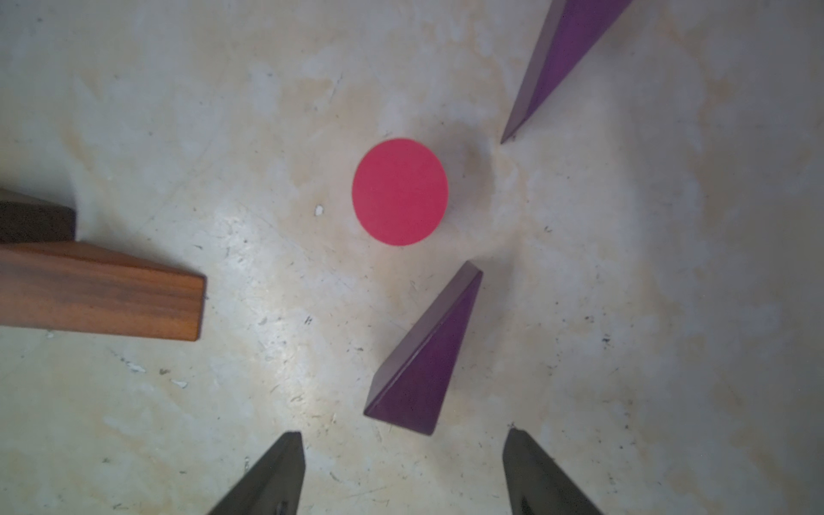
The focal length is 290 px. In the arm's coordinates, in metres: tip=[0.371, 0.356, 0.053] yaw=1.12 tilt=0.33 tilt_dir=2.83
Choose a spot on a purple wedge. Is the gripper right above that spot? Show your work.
Purple wedge: pixel (425, 352)
Going straight down, the gripper lands at: (410, 412)
Offset right in the image ~ 0.005 m
Offset up in the image ~ 0.022 m
Image right, in the arm's axes = (cos(yaw), sin(yaw)) = (cos(1.12), sin(1.12)) = (0.436, 0.900)
Image up, in the arm's axes = (-sin(yaw), cos(yaw)) = (-0.900, 0.436)
Move = offset right * image right + offset up * image up = 0.005 * (0.436, 0.900) + 0.022 * (-0.900, 0.436) = (-0.018, 0.014) m
Goal = tip + move = (0.371, 0.356) + (-0.018, 0.014) = (0.353, 0.370) m
Length of the move = sqrt((-0.018)**2 + 0.014**2) = 0.023 m
Lined up (within 0.02 m)? 0.023 >= 0.02, so no
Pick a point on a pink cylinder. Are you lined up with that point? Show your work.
Pink cylinder: pixel (399, 192)
Going straight down, the gripper lands at: (410, 412)
Offset right in the image ~ -0.004 m
Offset up in the image ~ 0.075 m
Image right, in the arm's axes = (cos(yaw), sin(yaw)) = (cos(1.12), sin(1.12)) = (0.436, 0.900)
Image up, in the arm's axes = (-sin(yaw), cos(yaw)) = (-0.900, 0.436)
Move = offset right * image right + offset up * image up = -0.004 * (0.436, 0.900) + 0.075 * (-0.900, 0.436) = (-0.069, 0.029) m
Goal = tip + move = (0.371, 0.356) + (-0.069, 0.029) = (0.302, 0.385) m
Length of the move = sqrt((-0.069)**2 + 0.029**2) = 0.075 m
Lined up (within 0.02 m)? 0.075 >= 0.02, so no
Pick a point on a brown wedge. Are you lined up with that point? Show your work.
Brown wedge: pixel (103, 290)
Going straight down, the gripper lands at: (410, 412)
Offset right in the image ~ -0.128 m
Offset up in the image ~ 0.040 m
Image right, in the arm's axes = (cos(yaw), sin(yaw)) = (cos(1.12), sin(1.12)) = (0.436, 0.900)
Image up, in the arm's axes = (-sin(yaw), cos(yaw)) = (-0.900, 0.436)
Move = offset right * image right + offset up * image up = -0.128 * (0.436, 0.900) + 0.040 * (-0.900, 0.436) = (-0.092, -0.098) m
Goal = tip + move = (0.371, 0.356) + (-0.092, -0.098) = (0.279, 0.258) m
Length of the move = sqrt((-0.092)**2 + (-0.098)**2) = 0.134 m
Lined up (within 0.02 m)? 0.134 >= 0.02, so no
